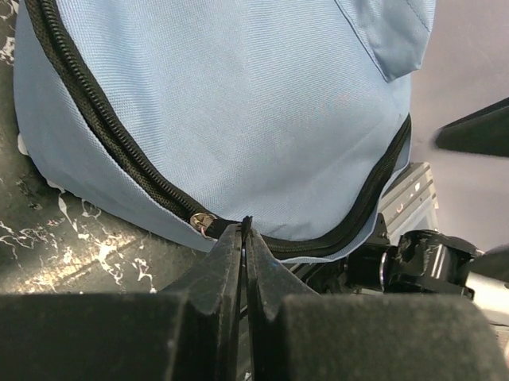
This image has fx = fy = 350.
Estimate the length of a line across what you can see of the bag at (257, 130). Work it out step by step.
Actual size ≈ 30.1 cm
Opposite edges: (20, 130), (409, 130)
Size in the image = 409 - 20 = 389 px
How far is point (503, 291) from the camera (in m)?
0.340
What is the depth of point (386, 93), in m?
0.271
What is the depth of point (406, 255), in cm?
38.7
